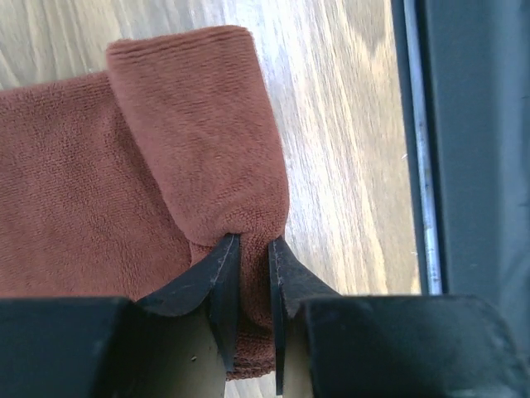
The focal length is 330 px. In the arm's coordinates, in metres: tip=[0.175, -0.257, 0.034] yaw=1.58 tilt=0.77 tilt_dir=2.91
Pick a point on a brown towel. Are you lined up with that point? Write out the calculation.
Brown towel: at (147, 157)
Going straight down, the gripper lands at: (254, 238)
Gap right in the picture: about -0.045 m
Gap up in the picture: about 0.037 m
Picture right, in the arm's axes = (cos(yaw), sin(yaw)) = (cos(1.58), sin(1.58)) = (-0.009, 1.000)
Picture up, in the arm's axes = (-sin(yaw), cos(yaw)) = (-1.000, -0.009)
Move = gap right * picture right + gap up * picture up = -0.045 * (-0.009, 1.000) + 0.037 * (-1.000, -0.009) = (-0.037, -0.045) m
New position = tip + move = (0.175, -0.257) + (-0.037, -0.045) = (0.138, -0.302) m
Length of the move = sqrt((-0.037)^2 + (-0.045)^2) = 0.058 m
Lined up (within 0.02 m)? 0.058 >= 0.02, so no
